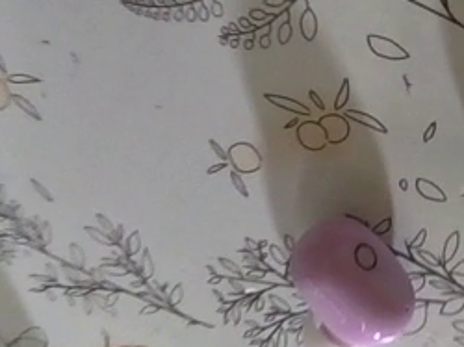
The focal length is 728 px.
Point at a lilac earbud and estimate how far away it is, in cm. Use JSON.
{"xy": [352, 281], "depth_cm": 10.9}
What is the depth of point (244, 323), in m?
0.135
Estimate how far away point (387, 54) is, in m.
0.110
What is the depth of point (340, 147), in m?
0.117
